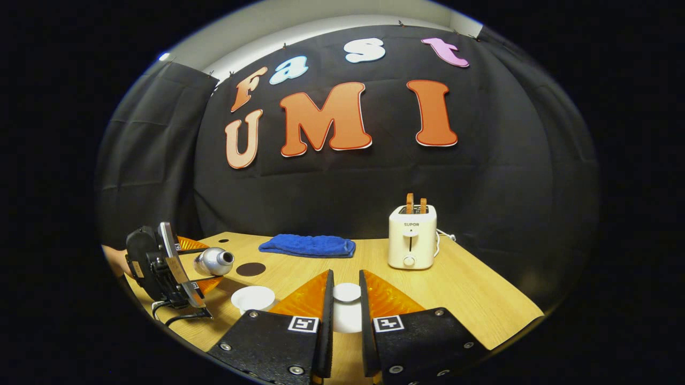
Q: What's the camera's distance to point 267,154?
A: ~672 millimeters
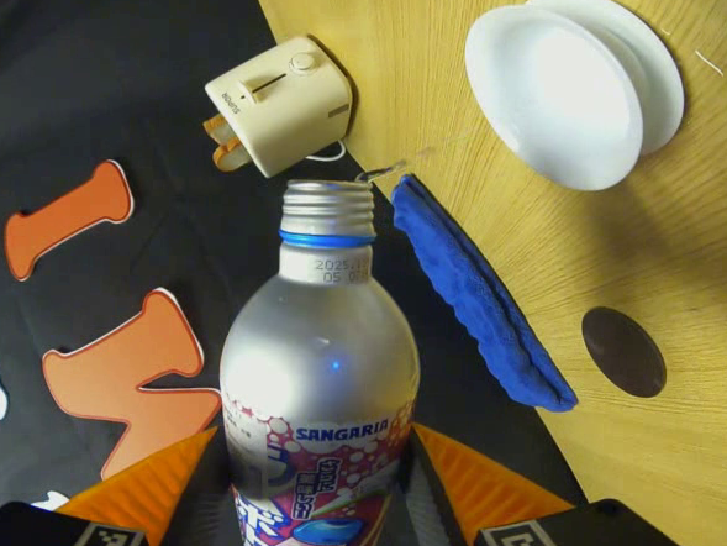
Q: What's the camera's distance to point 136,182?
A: ~565 millimeters
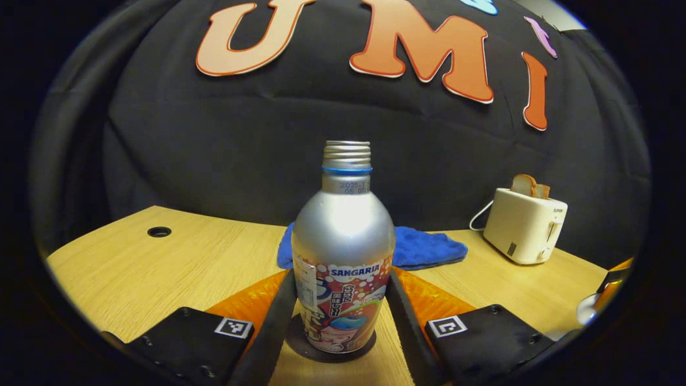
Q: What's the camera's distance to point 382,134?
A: ~408 millimeters
